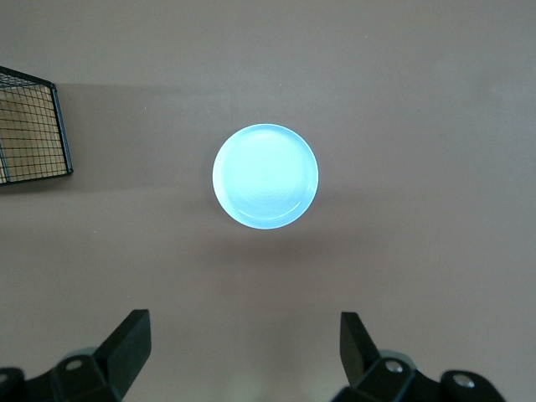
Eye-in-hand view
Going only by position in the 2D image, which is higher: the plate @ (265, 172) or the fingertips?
the plate @ (265, 172)

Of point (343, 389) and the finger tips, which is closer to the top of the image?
the finger tips

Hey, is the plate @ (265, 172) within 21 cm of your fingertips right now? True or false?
false

